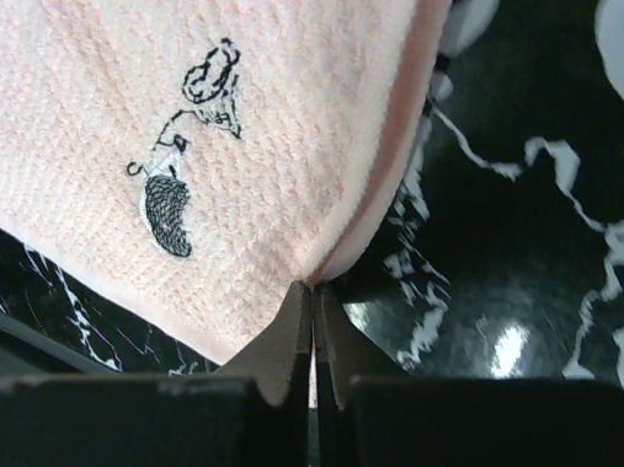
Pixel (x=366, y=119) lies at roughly 11.2 cm from the camera.
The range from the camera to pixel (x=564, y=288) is 11.3 cm.
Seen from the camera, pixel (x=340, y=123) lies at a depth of 11.6 cm.
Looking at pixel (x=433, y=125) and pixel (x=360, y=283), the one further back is pixel (x=360, y=283).
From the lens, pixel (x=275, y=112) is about 12.2 cm away.
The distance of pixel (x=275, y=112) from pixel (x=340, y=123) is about 1.8 cm.
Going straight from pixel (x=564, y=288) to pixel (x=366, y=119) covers 6.2 cm.
